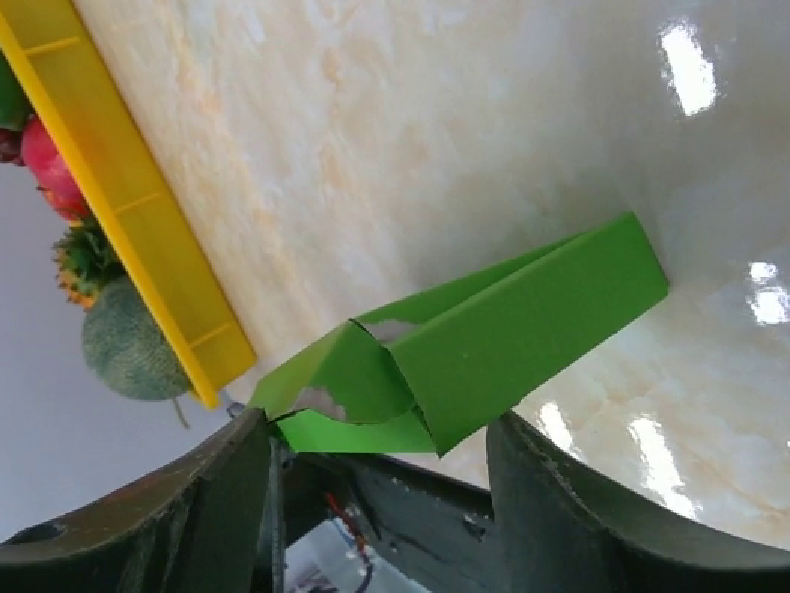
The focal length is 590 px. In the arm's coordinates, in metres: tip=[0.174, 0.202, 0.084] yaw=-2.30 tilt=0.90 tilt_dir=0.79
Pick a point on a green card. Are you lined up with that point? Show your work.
Green card: pixel (417, 372)
Where the gripper would land if lowered straight down: (380, 416)
Error right in the image ≈ 0.012 m
Error up in the image ≈ 0.029 m
Image right, in the arm's axes = (cos(yaw), sin(yaw)) = (cos(-2.30), sin(-2.30)) = (-0.666, -0.746)
Image up, in the arm's axes = (-sin(yaw), cos(yaw)) = (0.746, -0.666)
Move = error right * image right + error up * image up = 0.012 * (-0.666, -0.746) + 0.029 * (0.746, -0.666) = (0.014, -0.028) m
Target = tip + move = (0.174, 0.202) + (0.014, -0.028) = (0.188, 0.174) m
Length of the move = sqrt(0.014^2 + (-0.028)^2) = 0.031 m
Lined up (within 0.02 m)? 0.031 >= 0.02, so no
